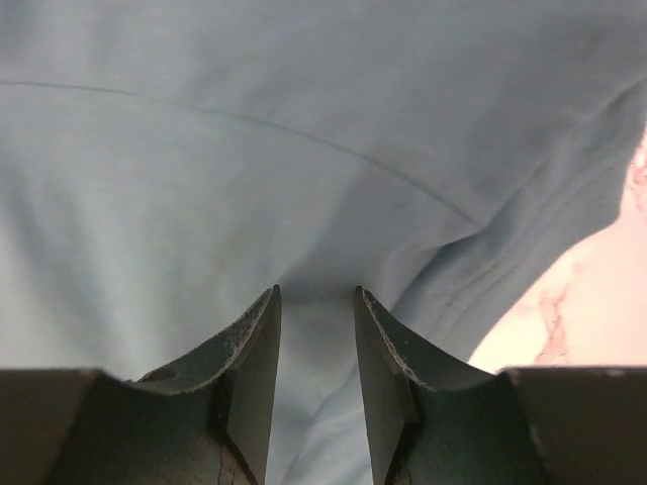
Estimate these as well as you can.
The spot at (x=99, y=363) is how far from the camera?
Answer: 7 inches
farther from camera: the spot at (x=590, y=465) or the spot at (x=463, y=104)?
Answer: the spot at (x=463, y=104)
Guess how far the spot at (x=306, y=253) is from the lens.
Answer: 6 inches
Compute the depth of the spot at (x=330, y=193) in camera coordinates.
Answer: 6 inches
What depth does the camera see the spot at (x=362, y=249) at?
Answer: 6 inches
